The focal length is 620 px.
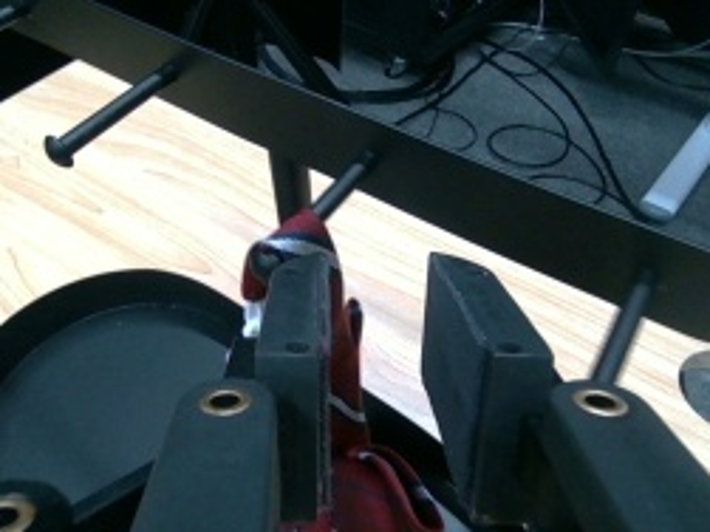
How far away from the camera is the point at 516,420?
0.078 metres

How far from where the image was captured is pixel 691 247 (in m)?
0.117

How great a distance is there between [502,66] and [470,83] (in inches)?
4.49

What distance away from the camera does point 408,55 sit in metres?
1.631

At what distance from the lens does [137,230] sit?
1.303 ft

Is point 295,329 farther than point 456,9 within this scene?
No

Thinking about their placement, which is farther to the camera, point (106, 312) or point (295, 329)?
point (106, 312)

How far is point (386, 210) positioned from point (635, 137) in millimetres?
1336

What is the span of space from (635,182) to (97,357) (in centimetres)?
135.9

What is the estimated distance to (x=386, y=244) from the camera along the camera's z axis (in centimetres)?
38.4

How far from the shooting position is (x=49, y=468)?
0.931 ft

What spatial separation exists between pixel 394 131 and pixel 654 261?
6.0cm

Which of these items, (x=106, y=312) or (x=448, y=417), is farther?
(x=106, y=312)

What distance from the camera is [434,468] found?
276 mm

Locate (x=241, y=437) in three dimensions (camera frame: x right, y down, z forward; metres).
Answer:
(-0.012, 0.018, 0.063)

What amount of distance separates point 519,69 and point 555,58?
0.124m

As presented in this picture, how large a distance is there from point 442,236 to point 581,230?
0.262 meters

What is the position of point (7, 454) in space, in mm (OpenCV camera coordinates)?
(-170, 92, 289)

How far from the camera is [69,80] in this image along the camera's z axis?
0.521m

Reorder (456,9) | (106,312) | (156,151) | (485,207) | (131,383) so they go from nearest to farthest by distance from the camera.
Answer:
(485,207)
(131,383)
(106,312)
(156,151)
(456,9)

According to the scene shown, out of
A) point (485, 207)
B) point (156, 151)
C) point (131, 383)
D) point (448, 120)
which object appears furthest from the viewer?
point (448, 120)

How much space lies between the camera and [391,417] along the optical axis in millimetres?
272

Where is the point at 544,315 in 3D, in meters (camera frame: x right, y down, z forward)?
(0.105, 0.028, 0.345)
